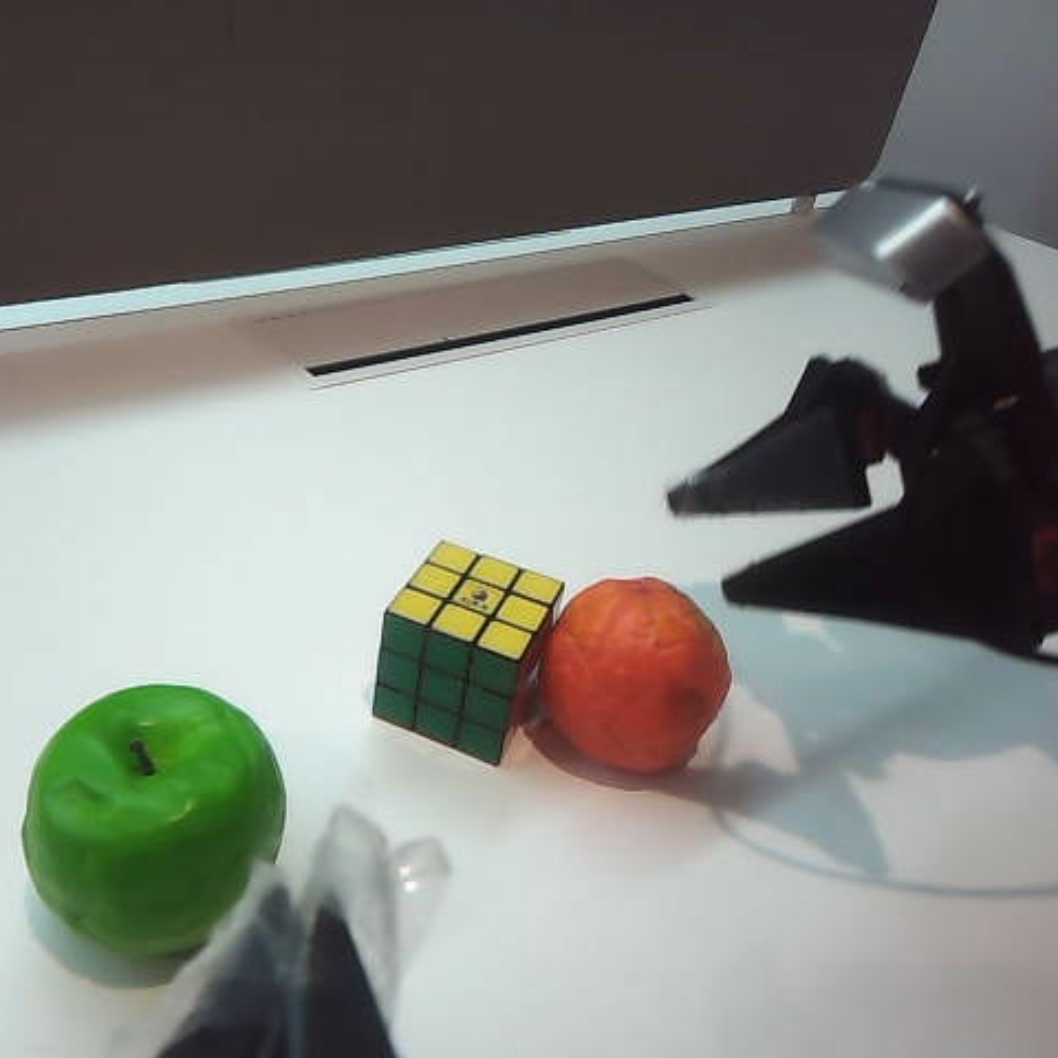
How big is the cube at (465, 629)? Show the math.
Real size ≈ 7.9 cm
Edge pixels: (428, 736), (492, 556)
Apparent size = √((492 − 428)² + (736 − 556)²) = 191 px
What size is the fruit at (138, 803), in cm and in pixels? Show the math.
Real size ≈ 7.3 cm
Edge pixels: (58, 734), (240, 891)
Apparent size = √((240 − 58)² + (891 − 734)²) = 240 px
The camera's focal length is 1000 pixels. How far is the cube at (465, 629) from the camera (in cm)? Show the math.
Depth = focal length × real size ÷ apparent size = 1000 × 7.9 ÷ 191 = 41.4 cm
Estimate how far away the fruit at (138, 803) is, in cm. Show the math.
Depth = focal length × real size ÷ apparent size = 1000 × 7.3 ÷ 240 = 30.4 cm
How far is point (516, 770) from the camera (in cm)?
40.2
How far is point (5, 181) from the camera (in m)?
0.61
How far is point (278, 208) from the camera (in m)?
0.72
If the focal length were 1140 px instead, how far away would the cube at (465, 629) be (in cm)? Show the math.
Depth = focal length × real size ÷ apparent size = 1140 × 7.9 ÷ 191 = 47.2 cm
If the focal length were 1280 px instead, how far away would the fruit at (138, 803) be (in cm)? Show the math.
Depth = focal length × real size ÷ apparent size = 1280 × 7.3 ÷ 240 = 38.9 cm
